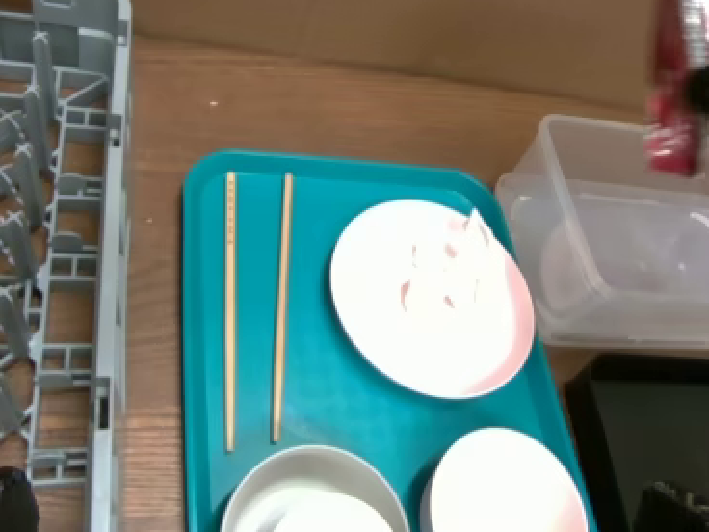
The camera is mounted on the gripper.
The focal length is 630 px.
> Which of the surface at x=307, y=4 or the surface at x=168, y=378 is the shorter distance from the camera?
The surface at x=168, y=378.
> What's the z-distance of the surface at x=291, y=519 from the camera, in inches?
Approx. 13.2 in.
> What distance separates the surface at x=611, y=130 from the camera, in inches?
Approx. 23.7 in.
> Tell me how far it is between the surface at x=457, y=509 and the surface at x=611, y=130. (Unit: inches)
Approx. 15.0 in.
> Give me the depth of the surface at x=214, y=411. (Unit: inches)
Approx. 17.3 in.
> Say the depth of the surface at x=457, y=509. (Unit: inches)
Approx. 17.6 in.
> What's the camera depth reading for the surface at x=688, y=101, in inches?
Approx. 14.3 in.
> Measure how far the surface at x=214, y=411 and the surface at x=291, y=519 are from each other. (Unit: inches)
Approx. 5.1 in.
